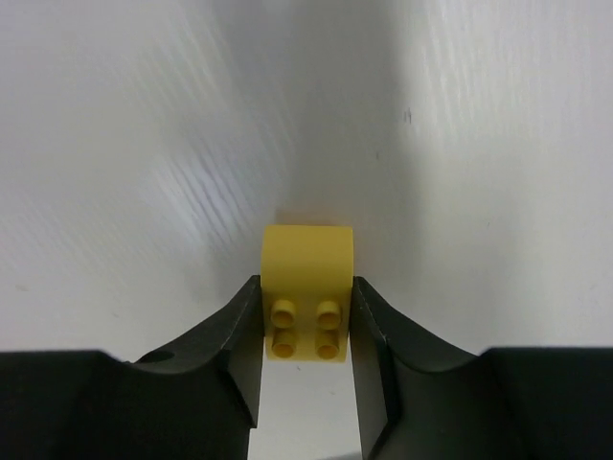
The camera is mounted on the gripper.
Which of pixel (297, 346) or pixel (98, 339) is the shorter distance from the camera? That would be pixel (297, 346).
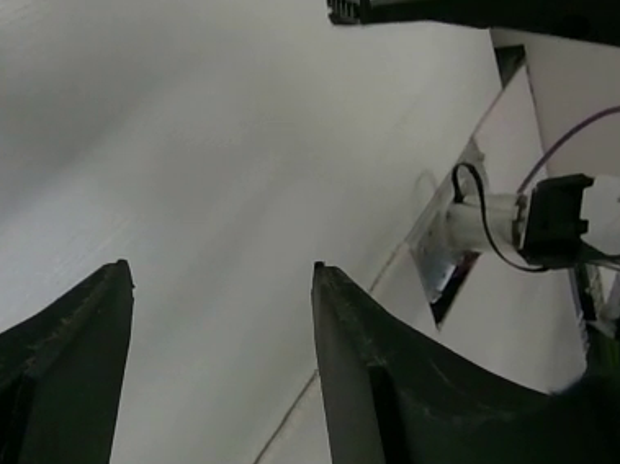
Which of pixel (156, 66) or pixel (614, 339) is the shorter distance from the camera? That would be pixel (156, 66).
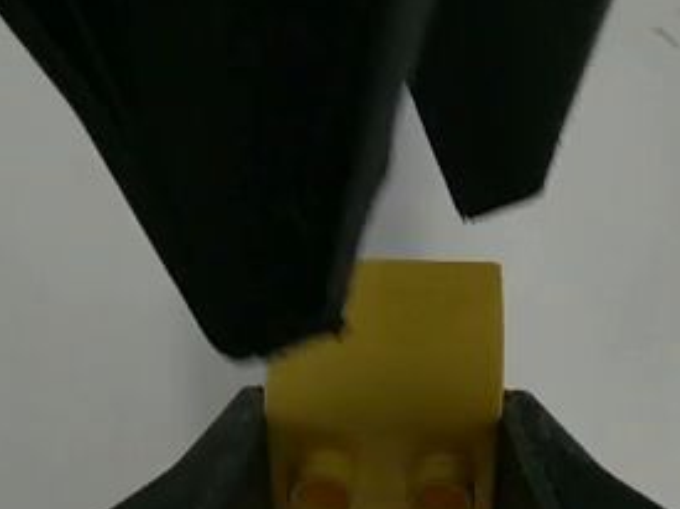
Which of pixel (560, 463) or pixel (161, 386) is the shorter distance from the camera? That would be pixel (560, 463).
